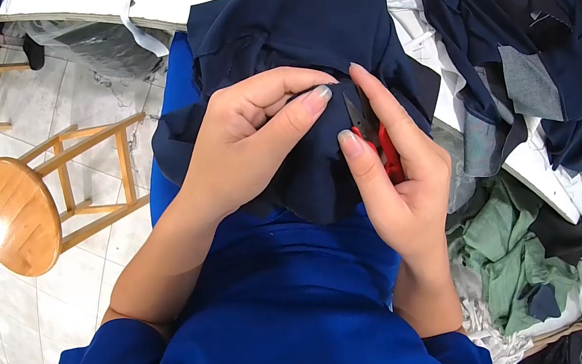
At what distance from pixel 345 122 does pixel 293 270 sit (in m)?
0.203

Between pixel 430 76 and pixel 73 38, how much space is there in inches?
32.99

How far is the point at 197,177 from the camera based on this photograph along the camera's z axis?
0.189 m

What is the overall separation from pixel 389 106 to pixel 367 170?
0.043 m

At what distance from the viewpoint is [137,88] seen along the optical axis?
0.929 m

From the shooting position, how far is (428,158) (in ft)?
0.579

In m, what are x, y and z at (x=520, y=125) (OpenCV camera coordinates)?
(0.370, -0.100, 0.372)

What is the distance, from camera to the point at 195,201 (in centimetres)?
19.2

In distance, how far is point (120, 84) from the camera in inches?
36.09

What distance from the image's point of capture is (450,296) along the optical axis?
278 mm

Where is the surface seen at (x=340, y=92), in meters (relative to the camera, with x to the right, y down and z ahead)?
(0.032, -0.055, 0.179)

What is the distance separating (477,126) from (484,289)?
710 millimetres

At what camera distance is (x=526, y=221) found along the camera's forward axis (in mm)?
711

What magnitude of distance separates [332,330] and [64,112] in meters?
1.210

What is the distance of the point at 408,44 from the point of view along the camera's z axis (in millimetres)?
357

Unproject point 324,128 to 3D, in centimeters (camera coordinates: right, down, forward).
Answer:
(2.2, -3.4, 19.0)

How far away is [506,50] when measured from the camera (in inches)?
12.34
